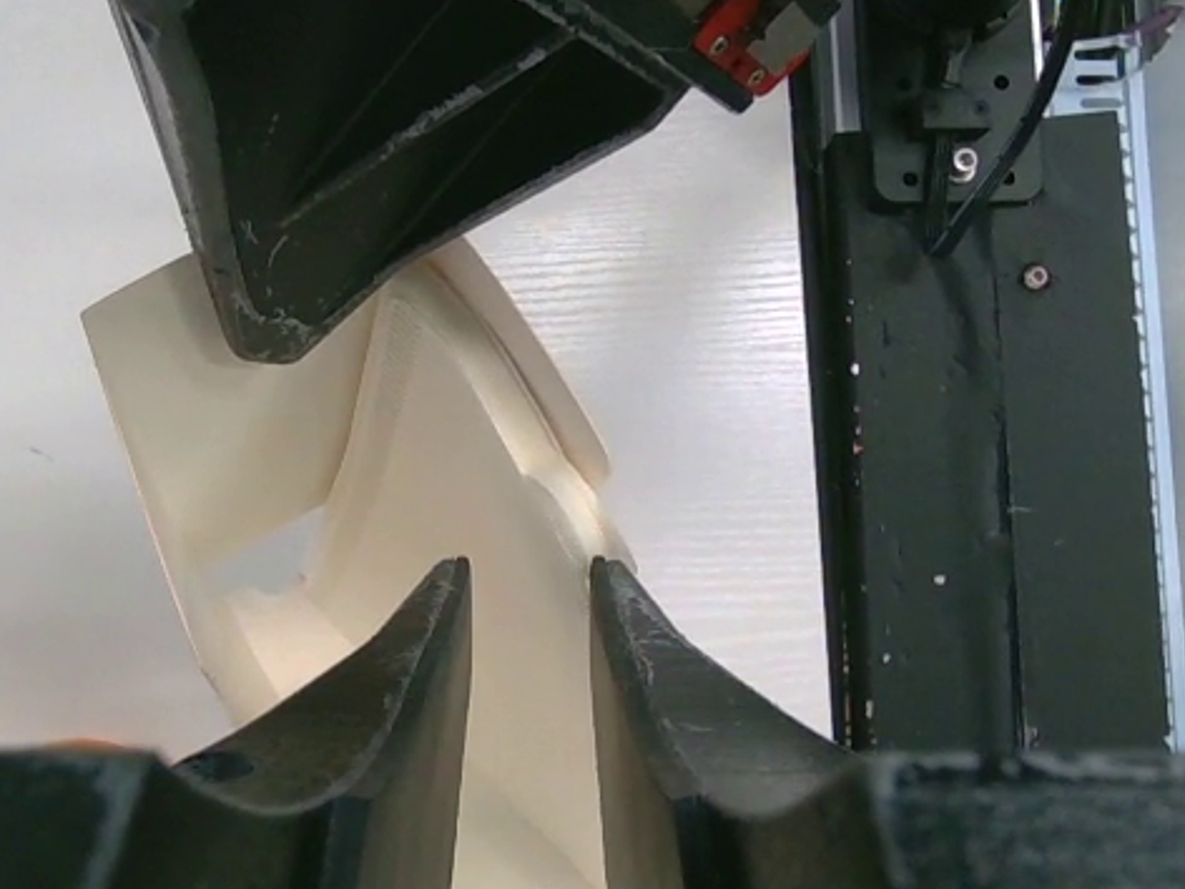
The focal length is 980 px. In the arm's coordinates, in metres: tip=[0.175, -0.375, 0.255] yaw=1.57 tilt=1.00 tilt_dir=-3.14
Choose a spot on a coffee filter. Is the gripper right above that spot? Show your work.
Coffee filter: at (460, 430)
Going straight down, the gripper lands at: (531, 578)
Offset right in the image ≈ -0.012 m
Offset up in the image ≈ 0.026 m
Image right, in the arm's axes = (cos(yaw), sin(yaw)) = (cos(1.57), sin(1.57)) = (0.001, 1.000)
Image up, in the arm's axes = (-sin(yaw), cos(yaw)) = (-1.000, 0.001)
Move = offset right × image right + offset up × image up = -0.012 × (0.001, 1.000) + 0.026 × (-1.000, 0.001) = (-0.026, -0.012) m
New position = tip + move = (0.175, -0.375) + (-0.026, -0.012) = (0.149, -0.387) m
Length of the move = √((-0.026)² + (-0.012)²) = 0.029 m
Lined up (within 0.02 m)? 0.029 ≥ 0.02, so no
